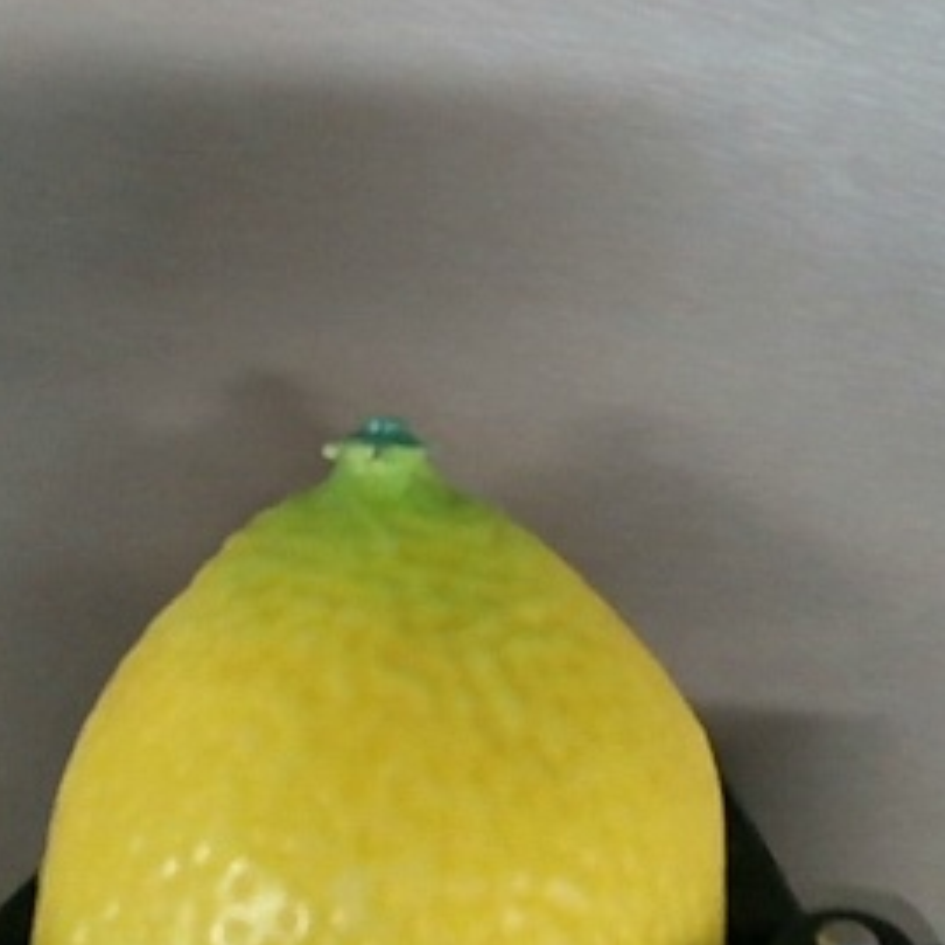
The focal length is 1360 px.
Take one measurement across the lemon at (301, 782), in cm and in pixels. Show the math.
Actual size: about 5.3 cm
Opposite edges: (64, 782), (715, 782)
Size in the image = 715 - 64 = 651 px
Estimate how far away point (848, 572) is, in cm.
15.7
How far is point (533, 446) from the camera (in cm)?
15.5
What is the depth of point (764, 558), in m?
0.157
